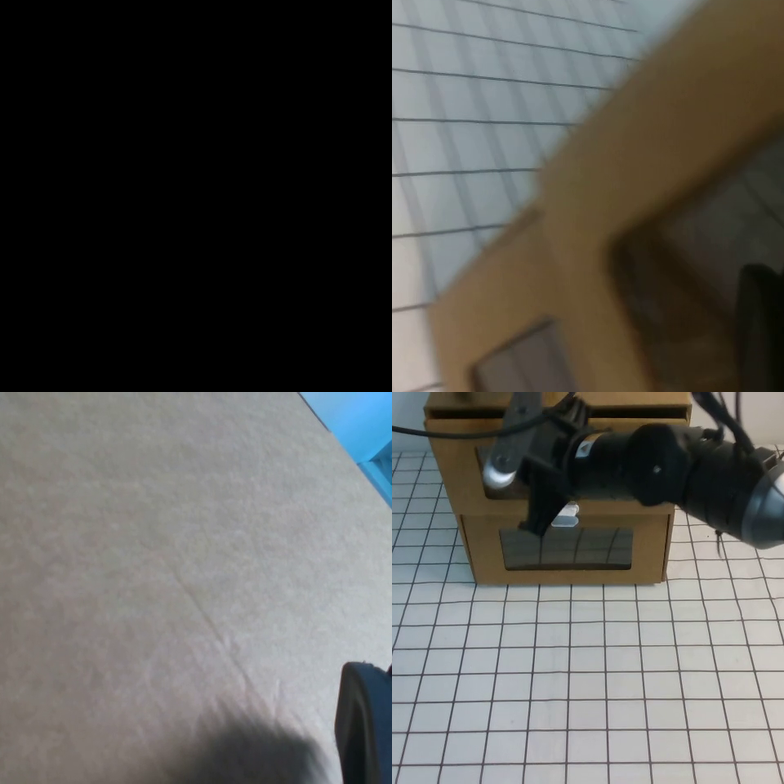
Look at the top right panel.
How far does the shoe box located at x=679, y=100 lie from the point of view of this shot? Approx. 173 millimeters.
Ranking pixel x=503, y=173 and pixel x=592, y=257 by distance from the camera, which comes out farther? Pixel x=503, y=173.
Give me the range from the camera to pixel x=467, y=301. Approx. 272 millimeters.
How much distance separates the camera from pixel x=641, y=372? Approx. 181 millimeters.
